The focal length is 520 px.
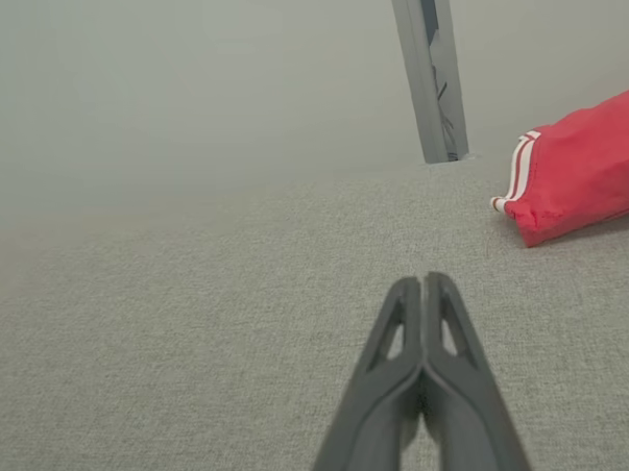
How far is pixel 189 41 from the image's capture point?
0.732 metres

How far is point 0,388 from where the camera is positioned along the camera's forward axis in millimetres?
314

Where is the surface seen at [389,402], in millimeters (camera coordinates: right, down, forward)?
(11, 24, 72)

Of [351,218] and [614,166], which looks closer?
[614,166]

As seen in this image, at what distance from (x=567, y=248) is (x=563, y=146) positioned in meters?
0.073

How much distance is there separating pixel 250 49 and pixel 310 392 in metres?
0.582

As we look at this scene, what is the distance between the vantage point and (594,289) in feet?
0.765

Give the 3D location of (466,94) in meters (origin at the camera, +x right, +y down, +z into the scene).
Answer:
(0.205, -0.193, 0.676)

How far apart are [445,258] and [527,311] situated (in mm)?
66

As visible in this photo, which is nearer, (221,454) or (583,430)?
(583,430)

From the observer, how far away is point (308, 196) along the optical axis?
0.435 m

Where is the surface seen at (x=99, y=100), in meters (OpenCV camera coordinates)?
(-0.304, -0.195, 0.815)

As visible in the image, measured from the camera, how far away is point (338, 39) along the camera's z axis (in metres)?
0.676

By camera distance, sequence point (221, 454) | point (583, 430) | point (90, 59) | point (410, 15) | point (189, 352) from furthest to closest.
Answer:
1. point (90, 59)
2. point (410, 15)
3. point (189, 352)
4. point (221, 454)
5. point (583, 430)

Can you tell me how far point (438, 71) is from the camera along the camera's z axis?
672 millimetres

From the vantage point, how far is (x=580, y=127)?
303 millimetres

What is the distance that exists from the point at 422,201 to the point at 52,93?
67.2 cm

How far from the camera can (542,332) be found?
0.220m

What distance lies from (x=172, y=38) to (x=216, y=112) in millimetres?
108

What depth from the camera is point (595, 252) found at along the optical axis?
0.836 ft

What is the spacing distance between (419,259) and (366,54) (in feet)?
1.501

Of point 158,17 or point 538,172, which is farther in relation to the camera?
point 158,17

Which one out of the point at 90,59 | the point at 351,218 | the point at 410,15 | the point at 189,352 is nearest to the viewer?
the point at 189,352
